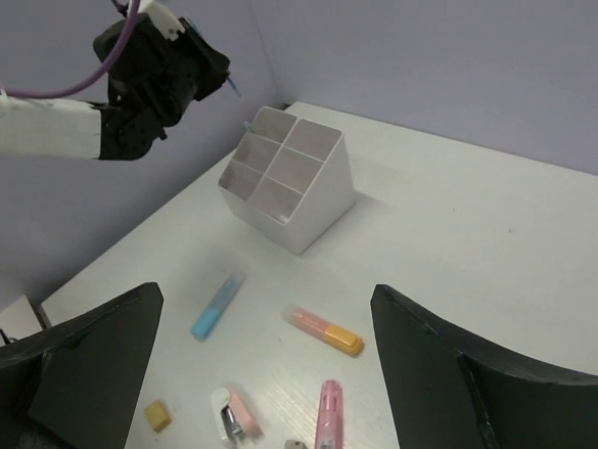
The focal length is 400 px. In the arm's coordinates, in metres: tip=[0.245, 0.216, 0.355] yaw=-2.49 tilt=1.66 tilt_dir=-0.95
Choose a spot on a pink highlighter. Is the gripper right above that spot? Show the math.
Pink highlighter: pixel (328, 445)
Going straight down, the gripper lands: below the image
Offset right in the image ~ -0.046 m
Offset up in the image ~ 0.057 m
Image right, in the arm's axes = (cos(yaw), sin(yaw)) = (cos(-2.49), sin(-2.49)) = (-0.795, -0.606)
Image up, in the arm's axes = (-sin(yaw), cos(yaw)) = (0.606, -0.795)
Move = offset right * image right + offset up * image up = -0.046 * (-0.795, -0.606) + 0.057 * (0.606, -0.795) = (0.071, -0.017) m
New position = tip + move = (0.245, 0.216) + (0.071, -0.017) = (0.316, 0.199) m
Length of the move = sqrt(0.071**2 + (-0.017)**2) = 0.073 m
Lined up (within 0.02 m)? 0.073 >= 0.02, so no
